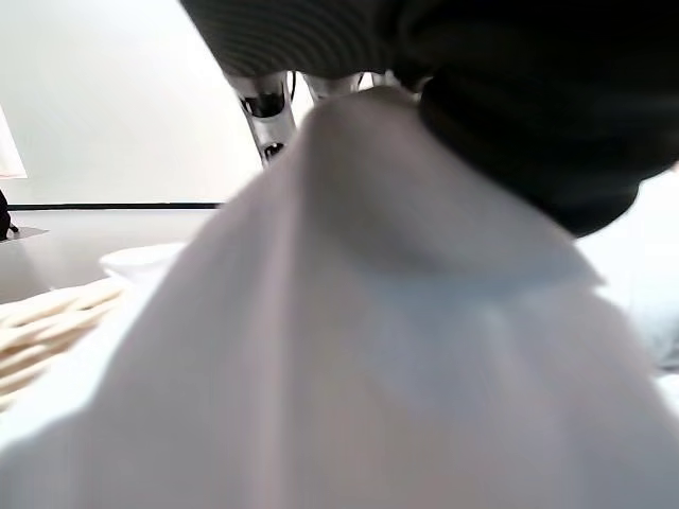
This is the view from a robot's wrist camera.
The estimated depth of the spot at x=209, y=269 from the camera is 8.2cm.
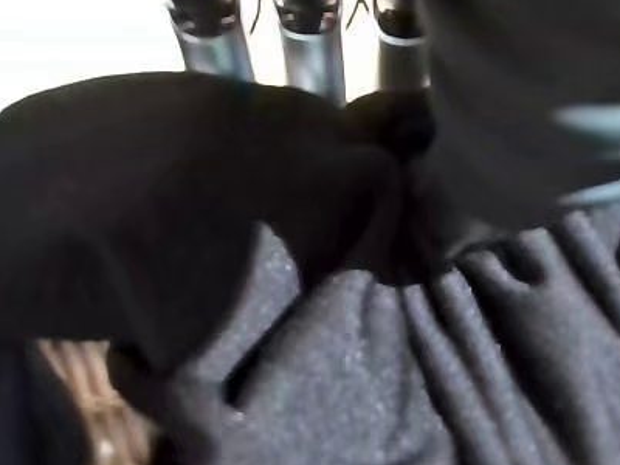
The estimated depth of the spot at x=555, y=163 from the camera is 6.3cm.
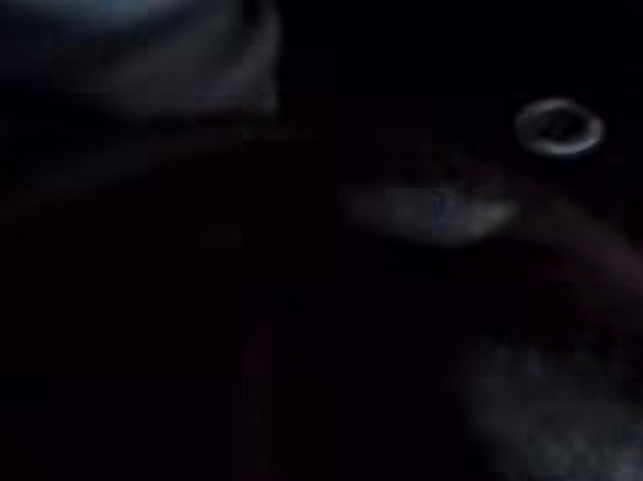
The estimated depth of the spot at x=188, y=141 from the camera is 8.4cm.
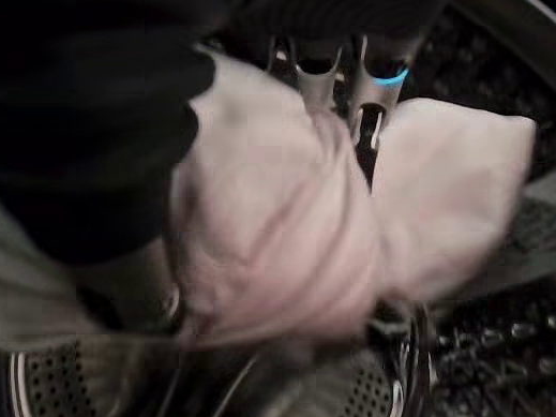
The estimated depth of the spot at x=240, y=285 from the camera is 10.3cm.
